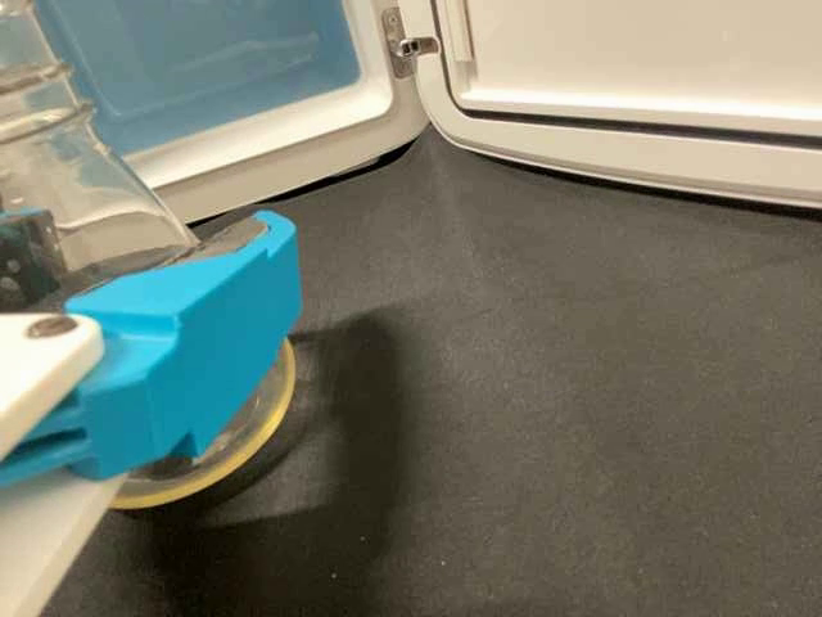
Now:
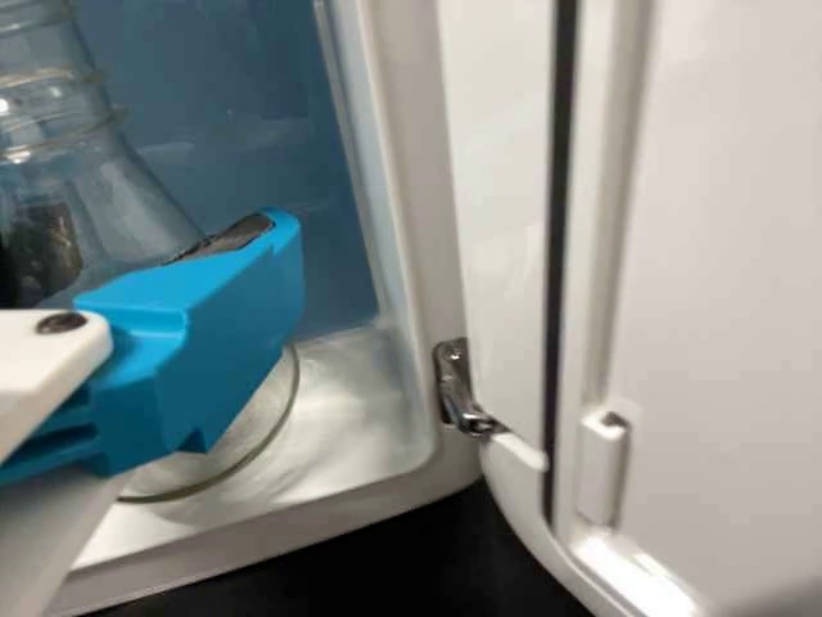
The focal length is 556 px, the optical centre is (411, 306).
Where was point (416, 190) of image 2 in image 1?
out of view
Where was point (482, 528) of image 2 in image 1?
[428, 162]
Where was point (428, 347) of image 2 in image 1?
[387, 48]
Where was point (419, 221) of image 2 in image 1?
out of view
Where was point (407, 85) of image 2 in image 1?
out of view
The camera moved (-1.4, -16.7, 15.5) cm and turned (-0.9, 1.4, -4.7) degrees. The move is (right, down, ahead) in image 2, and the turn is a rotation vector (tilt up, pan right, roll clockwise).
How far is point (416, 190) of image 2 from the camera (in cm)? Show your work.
Same point in image 1: out of view, so can't triangulate
Depth by eye ≈ 14.0 cm
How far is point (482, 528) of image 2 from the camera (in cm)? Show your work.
Same point in image 1: (428, 162)
Lens distortion: small
Without the rotation = (428, 162) rotated by (0.9, -1.4, 4.7) degrees = (427, 154)
Parallax in y = 154 − 528 = -374 px
Pixels from centre = 154 − 306 = -152 px
Depth = (focal length × move down − pixels from centre × move ahead) ÷ parallax = (556 × (-16.7) − (-152) × 15.5) ÷ (-374) = (-9285.2 − (-2356)) ÷ (-374) = -6929.2 ÷ (-374) = 18.5 cm
